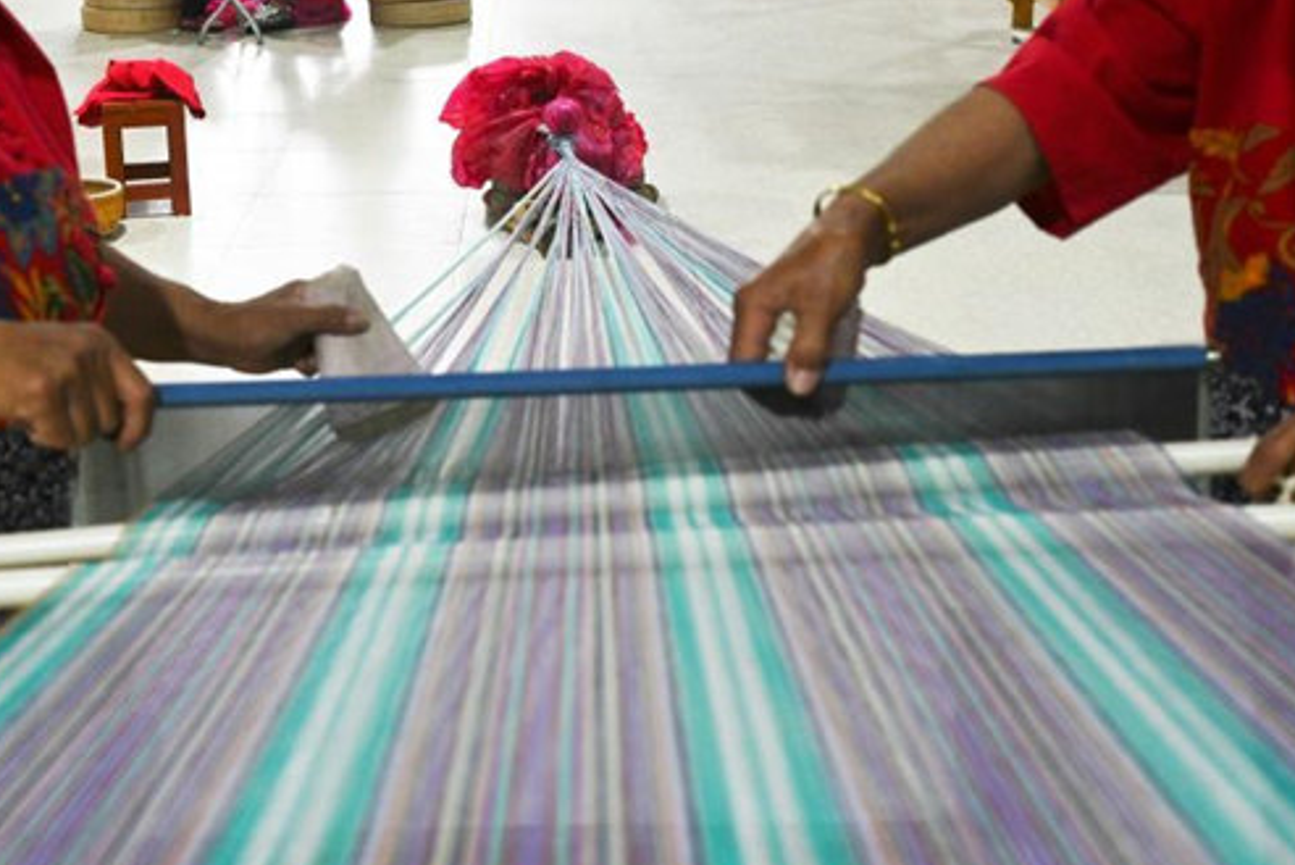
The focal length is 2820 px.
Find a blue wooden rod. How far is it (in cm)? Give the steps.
Position in the image: (676, 377)
Edge pixels: (156, 393), (1204, 361)
Size in the image = √((1204 − 156)² + (393 − 361)²) = 1048 px
Real size ≈ 55.4 cm
Depth = focal length × real size ÷ size in the image = 2820 × 55.4 ÷ 1048 = 149.1 cm
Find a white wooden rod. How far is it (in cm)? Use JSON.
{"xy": [106, 542], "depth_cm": 137.9}
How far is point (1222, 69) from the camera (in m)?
1.58
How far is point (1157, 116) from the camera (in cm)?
164.7
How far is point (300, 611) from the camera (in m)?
1.35
